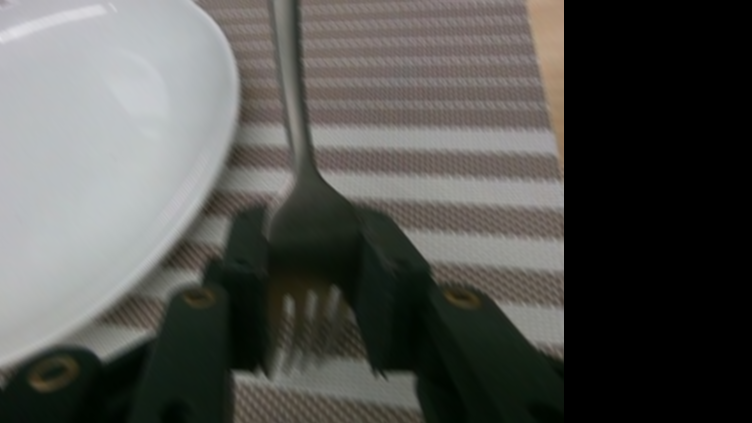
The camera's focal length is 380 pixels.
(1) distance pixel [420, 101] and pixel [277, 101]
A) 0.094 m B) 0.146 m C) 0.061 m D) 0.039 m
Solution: C
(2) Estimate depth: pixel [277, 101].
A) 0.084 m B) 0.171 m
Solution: B
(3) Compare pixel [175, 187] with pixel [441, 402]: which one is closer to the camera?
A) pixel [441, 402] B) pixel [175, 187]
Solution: A
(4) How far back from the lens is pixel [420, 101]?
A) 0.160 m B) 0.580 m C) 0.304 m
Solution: A
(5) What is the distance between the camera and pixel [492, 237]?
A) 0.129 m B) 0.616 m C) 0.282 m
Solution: A
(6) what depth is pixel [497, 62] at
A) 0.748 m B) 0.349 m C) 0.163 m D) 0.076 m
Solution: C
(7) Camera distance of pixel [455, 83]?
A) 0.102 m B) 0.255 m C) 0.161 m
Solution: C
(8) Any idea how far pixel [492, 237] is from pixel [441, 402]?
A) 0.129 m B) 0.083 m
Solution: B
